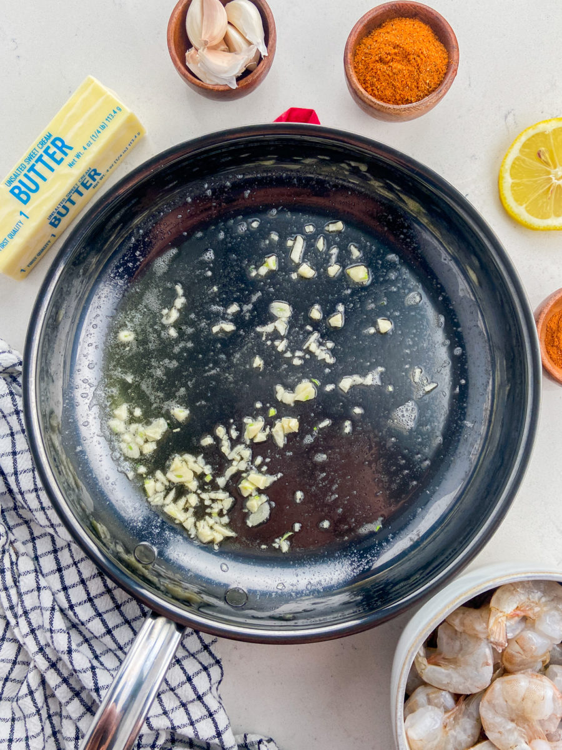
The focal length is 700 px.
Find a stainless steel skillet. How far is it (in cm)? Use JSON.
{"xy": [411, 512], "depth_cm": 44.2}
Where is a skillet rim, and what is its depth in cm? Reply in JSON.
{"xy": [285, 629], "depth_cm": 40.8}
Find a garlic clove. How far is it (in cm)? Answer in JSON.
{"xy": [218, 64], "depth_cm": 40.4}
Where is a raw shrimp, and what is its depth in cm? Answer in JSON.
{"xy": [456, 661], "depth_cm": 39.7}
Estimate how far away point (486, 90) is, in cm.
45.0
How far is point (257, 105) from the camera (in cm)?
45.2
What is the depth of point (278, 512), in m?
0.434
